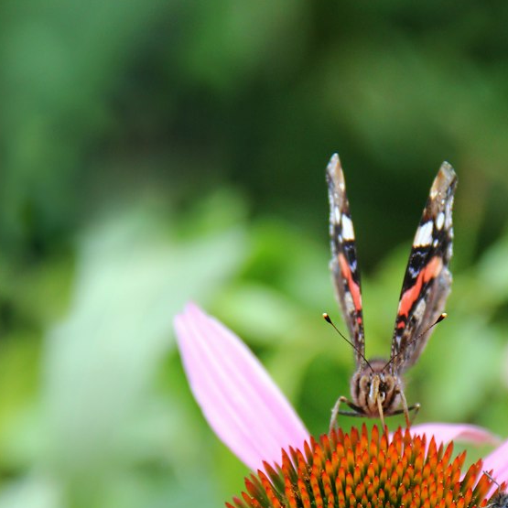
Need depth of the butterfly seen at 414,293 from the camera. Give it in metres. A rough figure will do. 0.20 metres
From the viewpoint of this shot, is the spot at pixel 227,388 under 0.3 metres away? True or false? true
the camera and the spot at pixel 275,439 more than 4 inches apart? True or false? true
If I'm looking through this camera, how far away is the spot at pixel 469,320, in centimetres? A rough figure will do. 31 centimetres
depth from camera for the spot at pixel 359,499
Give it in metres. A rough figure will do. 0.21 metres
